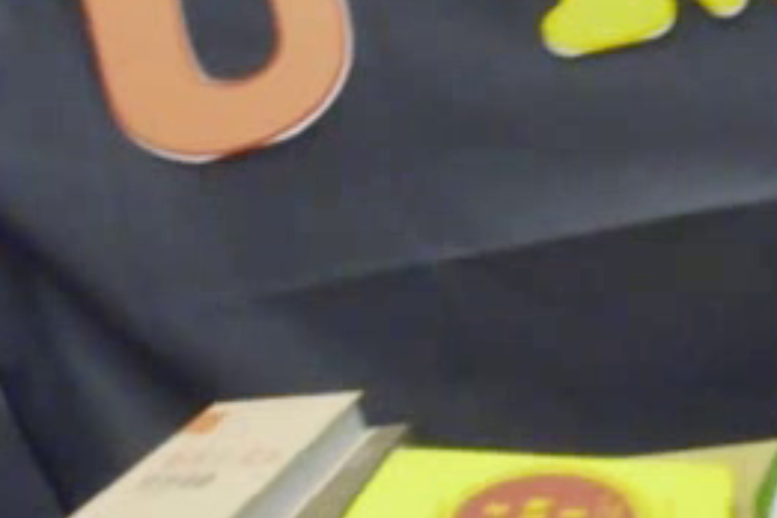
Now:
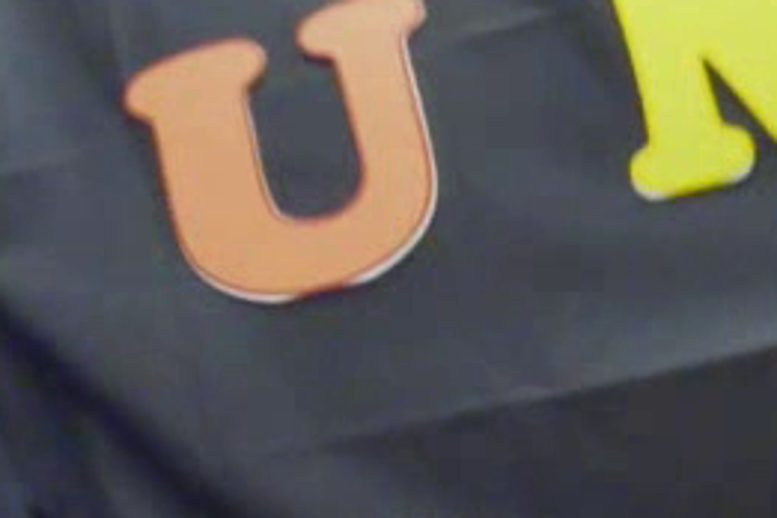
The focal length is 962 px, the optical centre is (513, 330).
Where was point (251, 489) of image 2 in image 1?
[184, 345]
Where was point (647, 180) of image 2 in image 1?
[561, 37]
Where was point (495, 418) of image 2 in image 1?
[414, 276]
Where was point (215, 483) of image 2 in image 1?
[152, 339]
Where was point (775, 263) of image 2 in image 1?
[699, 127]
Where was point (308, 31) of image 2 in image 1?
out of view
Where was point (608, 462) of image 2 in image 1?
[523, 329]
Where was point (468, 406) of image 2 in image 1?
[386, 268]
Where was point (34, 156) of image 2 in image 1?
out of view
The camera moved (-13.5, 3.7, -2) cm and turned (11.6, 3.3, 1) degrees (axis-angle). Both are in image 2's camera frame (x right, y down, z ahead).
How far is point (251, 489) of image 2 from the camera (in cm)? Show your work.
Match in image 1: (184, 345)
Lens distortion: too large to triangulate
Depth ≈ 101.1 cm
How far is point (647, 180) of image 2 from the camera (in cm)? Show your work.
Match in image 1: (561, 37)
Lens distortion: too large to triangulate
Depth ≈ 87.6 cm
